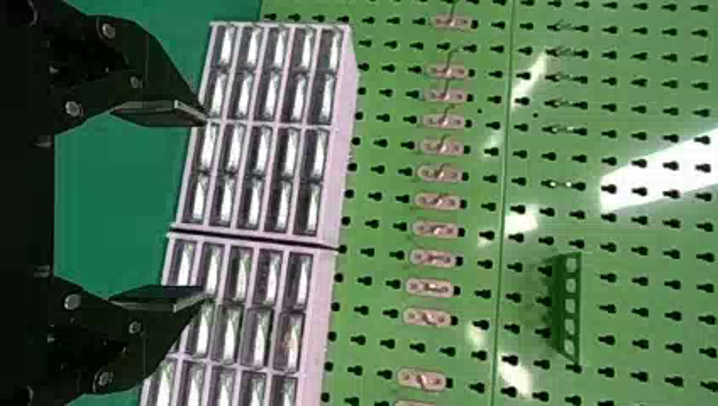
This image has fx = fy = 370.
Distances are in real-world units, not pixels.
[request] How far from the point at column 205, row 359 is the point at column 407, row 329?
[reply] ~31.3 centimeters
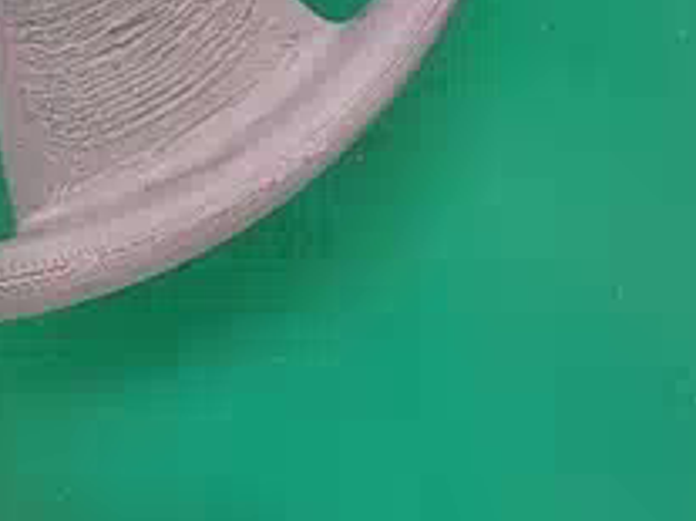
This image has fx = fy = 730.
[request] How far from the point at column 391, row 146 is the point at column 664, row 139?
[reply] ~13.4 centimeters
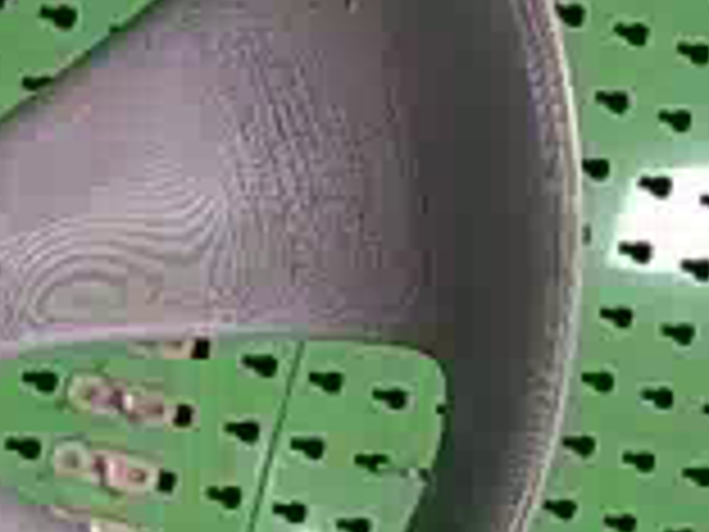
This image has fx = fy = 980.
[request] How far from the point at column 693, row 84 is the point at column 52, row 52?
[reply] ~46.2 centimeters
